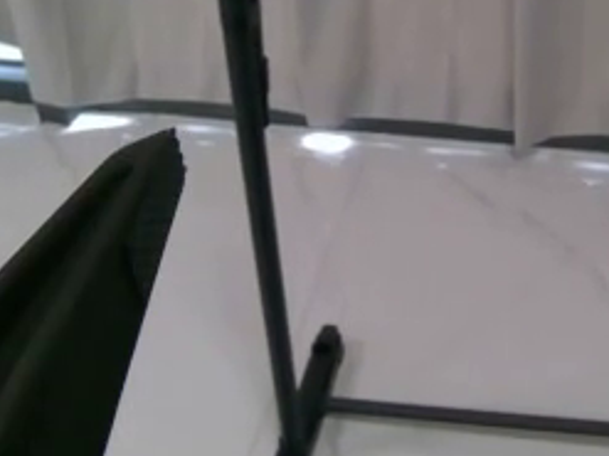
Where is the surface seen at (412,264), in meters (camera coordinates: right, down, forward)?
(0.176, 0.059, 1.263)

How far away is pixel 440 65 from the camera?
1503 millimetres

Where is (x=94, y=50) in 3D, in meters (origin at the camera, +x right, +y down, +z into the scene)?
(-0.404, -0.352, 1.632)

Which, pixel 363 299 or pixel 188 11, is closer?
pixel 363 299

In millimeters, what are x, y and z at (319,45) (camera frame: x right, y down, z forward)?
(33, -346, 1511)

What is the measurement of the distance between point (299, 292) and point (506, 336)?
0.316 meters

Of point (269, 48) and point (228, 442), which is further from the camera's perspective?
point (269, 48)

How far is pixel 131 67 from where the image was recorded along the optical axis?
5.448 ft

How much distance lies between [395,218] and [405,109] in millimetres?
297

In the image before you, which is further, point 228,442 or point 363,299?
point 363,299

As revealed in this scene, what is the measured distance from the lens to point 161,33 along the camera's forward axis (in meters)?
1.609

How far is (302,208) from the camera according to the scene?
140.4 centimetres

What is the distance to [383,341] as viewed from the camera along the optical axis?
3.715 ft

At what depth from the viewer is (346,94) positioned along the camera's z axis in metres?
1.557

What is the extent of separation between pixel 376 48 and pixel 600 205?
52.0cm

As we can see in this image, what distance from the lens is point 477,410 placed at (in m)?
0.992

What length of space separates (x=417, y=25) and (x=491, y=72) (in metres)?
0.166

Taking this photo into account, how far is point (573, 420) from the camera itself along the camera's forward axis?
3.164 ft

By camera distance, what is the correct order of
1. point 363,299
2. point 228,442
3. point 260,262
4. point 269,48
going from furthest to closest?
point 269,48 → point 363,299 → point 228,442 → point 260,262

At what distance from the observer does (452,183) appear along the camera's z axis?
1.433 meters

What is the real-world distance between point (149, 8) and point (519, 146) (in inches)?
30.08

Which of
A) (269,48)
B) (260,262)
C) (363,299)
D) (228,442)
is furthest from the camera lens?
(269,48)

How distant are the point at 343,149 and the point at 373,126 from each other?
84 millimetres
